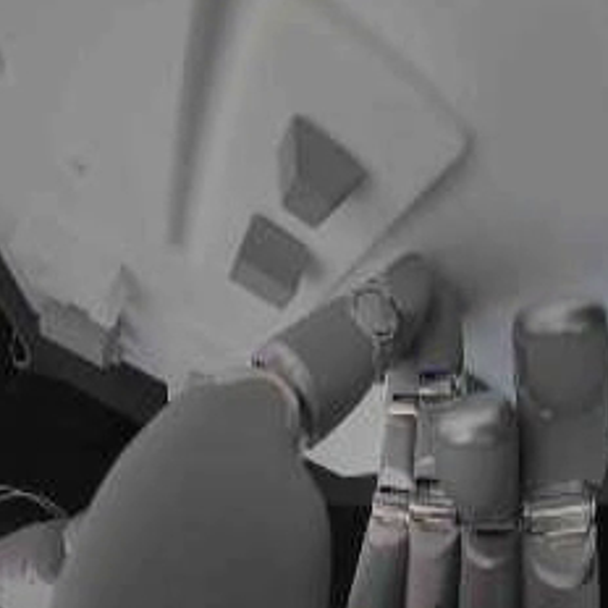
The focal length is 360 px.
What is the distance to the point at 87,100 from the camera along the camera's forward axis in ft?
0.358

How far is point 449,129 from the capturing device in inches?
3.26

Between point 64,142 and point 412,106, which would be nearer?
point 412,106

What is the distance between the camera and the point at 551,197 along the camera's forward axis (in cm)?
8.7

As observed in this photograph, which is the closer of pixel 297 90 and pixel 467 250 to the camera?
pixel 297 90

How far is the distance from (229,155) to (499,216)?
0.082 metres

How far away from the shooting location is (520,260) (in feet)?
0.345

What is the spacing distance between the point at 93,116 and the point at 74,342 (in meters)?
0.191

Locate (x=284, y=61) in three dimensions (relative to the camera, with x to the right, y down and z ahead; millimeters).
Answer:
(-5, -48, 84)

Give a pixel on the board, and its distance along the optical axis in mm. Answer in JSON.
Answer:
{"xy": [567, 114], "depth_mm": 71}

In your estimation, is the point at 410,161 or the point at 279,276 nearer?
the point at 410,161

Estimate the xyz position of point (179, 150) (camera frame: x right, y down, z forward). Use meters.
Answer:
(-0.041, -0.042, 0.116)

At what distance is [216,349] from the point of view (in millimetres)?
232

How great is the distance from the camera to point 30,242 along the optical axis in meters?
0.192

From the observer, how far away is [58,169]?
0.458ft

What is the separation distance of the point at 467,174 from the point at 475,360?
0.077 meters

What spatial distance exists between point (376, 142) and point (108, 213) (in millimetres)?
124

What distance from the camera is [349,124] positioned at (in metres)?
0.090
